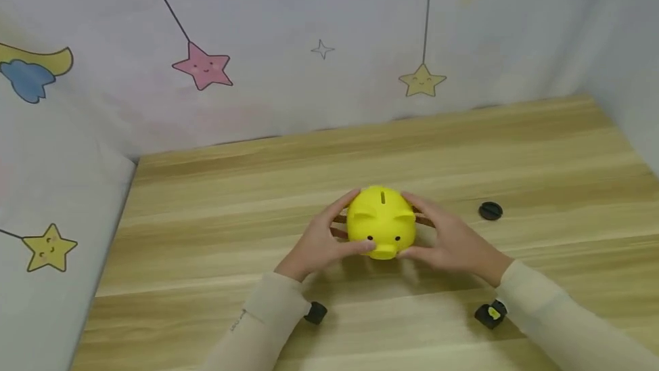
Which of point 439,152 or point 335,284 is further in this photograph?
point 439,152

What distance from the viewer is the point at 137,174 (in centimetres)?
73.4

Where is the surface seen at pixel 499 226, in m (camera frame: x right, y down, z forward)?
(0.287, 0.077, 0.554)

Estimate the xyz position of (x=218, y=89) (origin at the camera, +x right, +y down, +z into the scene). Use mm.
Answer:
(-211, -202, 636)

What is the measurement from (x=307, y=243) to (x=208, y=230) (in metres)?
0.269

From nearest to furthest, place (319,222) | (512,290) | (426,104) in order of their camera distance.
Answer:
(512,290) < (319,222) < (426,104)

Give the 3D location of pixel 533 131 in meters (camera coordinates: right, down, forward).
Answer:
(0.392, -0.114, 0.635)

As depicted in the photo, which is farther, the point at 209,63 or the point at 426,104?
the point at 426,104

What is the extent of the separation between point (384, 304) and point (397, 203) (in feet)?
0.602

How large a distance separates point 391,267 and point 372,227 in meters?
0.138

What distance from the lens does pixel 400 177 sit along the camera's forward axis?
0.625 meters

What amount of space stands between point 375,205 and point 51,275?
527mm

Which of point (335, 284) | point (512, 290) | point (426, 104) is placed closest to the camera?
point (512, 290)

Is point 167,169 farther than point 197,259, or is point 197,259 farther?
point 167,169

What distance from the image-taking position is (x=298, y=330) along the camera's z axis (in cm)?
49.8

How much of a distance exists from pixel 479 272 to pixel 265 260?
1.139 ft

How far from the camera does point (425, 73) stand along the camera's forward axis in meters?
0.631

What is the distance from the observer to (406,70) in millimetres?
623

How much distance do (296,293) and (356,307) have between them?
0.398 feet

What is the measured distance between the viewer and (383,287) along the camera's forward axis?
0.524 m

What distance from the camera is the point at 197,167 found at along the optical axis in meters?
0.719

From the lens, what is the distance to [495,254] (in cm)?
41.6

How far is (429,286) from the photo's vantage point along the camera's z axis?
517mm
